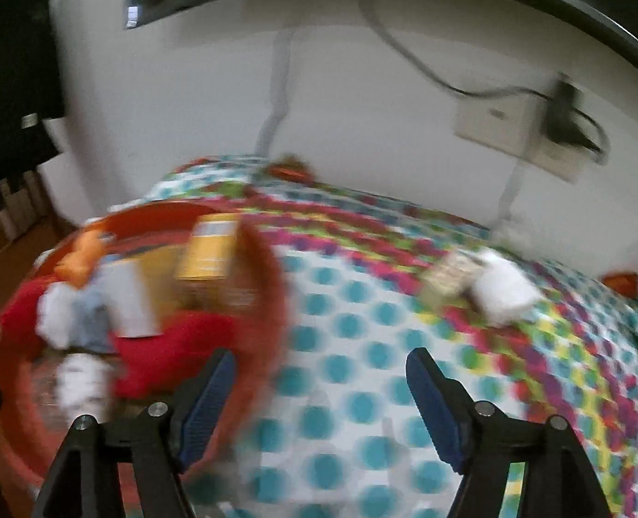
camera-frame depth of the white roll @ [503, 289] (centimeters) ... 21.0
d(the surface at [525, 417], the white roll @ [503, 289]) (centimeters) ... 11.2
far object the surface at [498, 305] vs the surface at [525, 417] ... surface at [498, 305]
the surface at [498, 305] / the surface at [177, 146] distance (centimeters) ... 62.2
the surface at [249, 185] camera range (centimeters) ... 38.7
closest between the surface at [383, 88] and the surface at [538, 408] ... surface at [538, 408]
